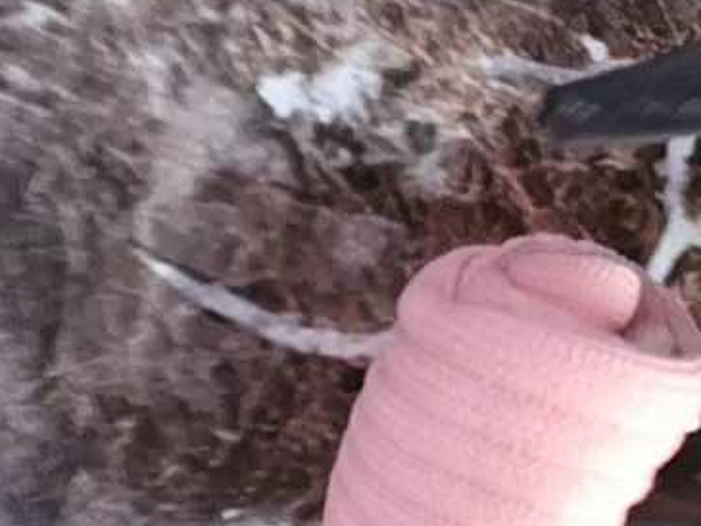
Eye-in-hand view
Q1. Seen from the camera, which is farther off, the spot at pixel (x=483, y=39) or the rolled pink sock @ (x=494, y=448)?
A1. The spot at pixel (x=483, y=39) sits farther back.

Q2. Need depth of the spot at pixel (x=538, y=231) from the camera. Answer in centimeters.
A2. 11.0 cm, roughly.

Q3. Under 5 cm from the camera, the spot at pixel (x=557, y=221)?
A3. no

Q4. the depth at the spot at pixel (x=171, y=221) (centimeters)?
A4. 9.5 cm from the camera.

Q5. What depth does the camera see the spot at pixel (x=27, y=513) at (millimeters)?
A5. 98 mm.

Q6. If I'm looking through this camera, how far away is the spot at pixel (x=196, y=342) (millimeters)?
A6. That's 100 mm.

